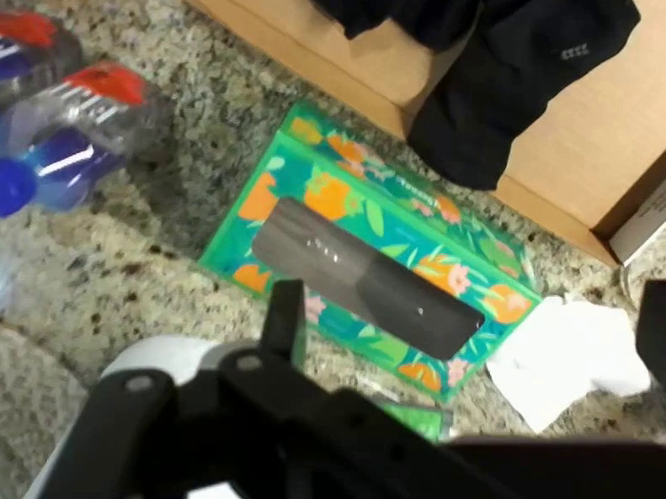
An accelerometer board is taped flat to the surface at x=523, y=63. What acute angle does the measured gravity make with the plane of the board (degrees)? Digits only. 78
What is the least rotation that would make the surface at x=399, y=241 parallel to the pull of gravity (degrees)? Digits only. 84
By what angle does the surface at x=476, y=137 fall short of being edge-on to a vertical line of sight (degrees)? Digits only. 59
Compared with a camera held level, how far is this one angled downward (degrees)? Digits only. 61
